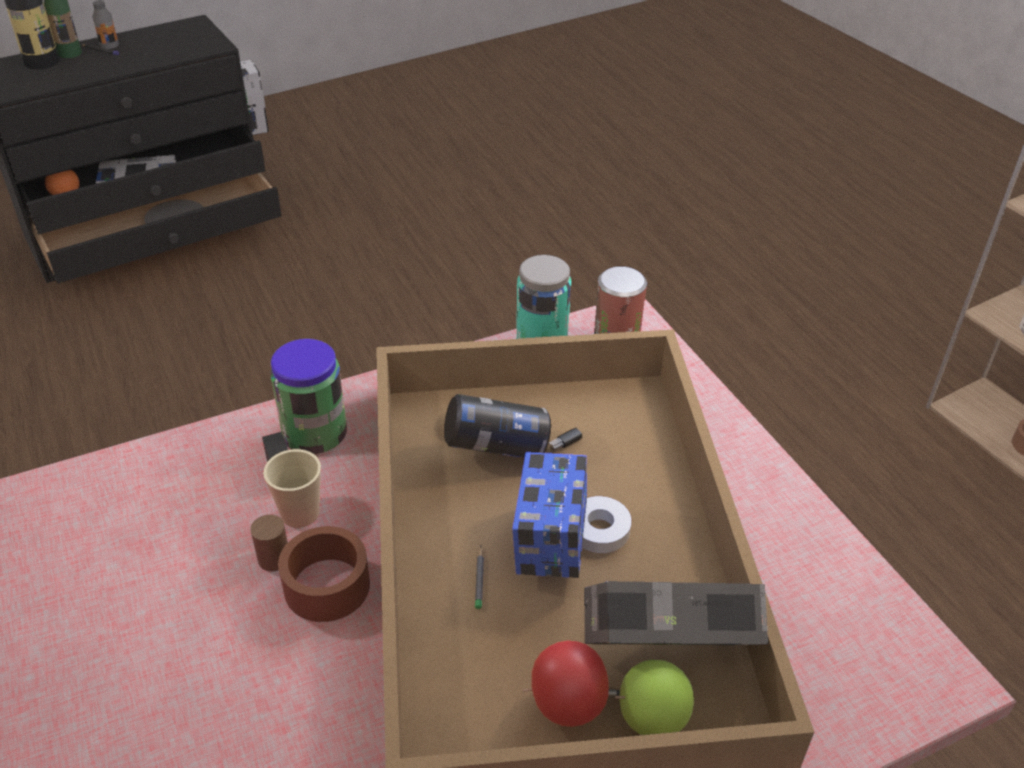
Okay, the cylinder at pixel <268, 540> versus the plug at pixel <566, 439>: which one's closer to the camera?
the cylinder

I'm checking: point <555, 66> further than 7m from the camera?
no

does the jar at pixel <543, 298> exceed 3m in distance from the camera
no

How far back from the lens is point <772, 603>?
1.19m

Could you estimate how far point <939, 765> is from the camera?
1.92m

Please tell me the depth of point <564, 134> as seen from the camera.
3.61m

